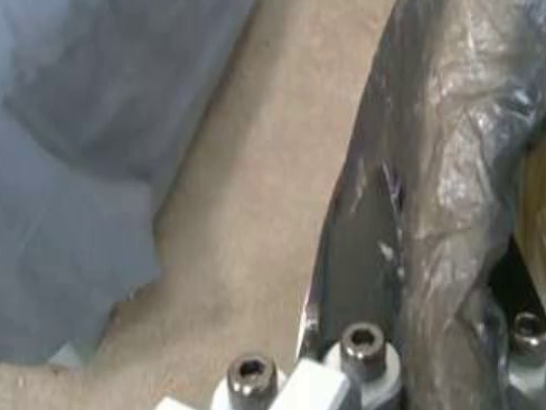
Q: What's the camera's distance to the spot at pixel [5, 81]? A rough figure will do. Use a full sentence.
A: The scene depth at the spot at pixel [5, 81] is 39 centimetres.
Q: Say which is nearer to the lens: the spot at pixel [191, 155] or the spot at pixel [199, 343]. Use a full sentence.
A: Out of the spot at pixel [191, 155] and the spot at pixel [199, 343], closest to the camera is the spot at pixel [199, 343].
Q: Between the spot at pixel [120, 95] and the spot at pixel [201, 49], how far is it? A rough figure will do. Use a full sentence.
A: The distance from the spot at pixel [201, 49] to the spot at pixel [120, 95] is 15 centimetres.
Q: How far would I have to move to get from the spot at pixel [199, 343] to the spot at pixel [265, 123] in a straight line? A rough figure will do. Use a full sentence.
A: The segment joining the spot at pixel [199, 343] and the spot at pixel [265, 123] has a length of 25 centimetres.
